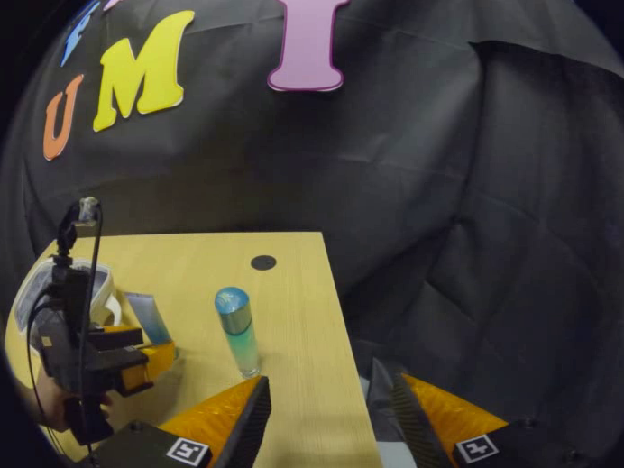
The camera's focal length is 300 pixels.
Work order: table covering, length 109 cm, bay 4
<question>Point column 426, row 374: how much farther than the point at column 151, row 317? Round it.</question>
<answer>67 cm</answer>
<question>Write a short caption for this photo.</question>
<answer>Open gripper near a tabletop bottle</answer>
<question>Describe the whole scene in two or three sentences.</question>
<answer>A light wooden table stands in front of a wrinkled black sheet decorated with large colourful letters. A clear bottle with a blue top stands on the table, and at the left a black and orange device is next to a pale container. The two black and orange fingers of a gripper reach in from the bottom of the view.</answer>
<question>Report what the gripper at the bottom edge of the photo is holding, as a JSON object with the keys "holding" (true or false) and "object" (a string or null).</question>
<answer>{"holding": false, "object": null}</answer>
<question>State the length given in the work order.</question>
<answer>The length given is 109 cm.</answer>
<question>The bottle at column 238, row 331 — depth? Round it.</question>
<answer>27 cm</answer>
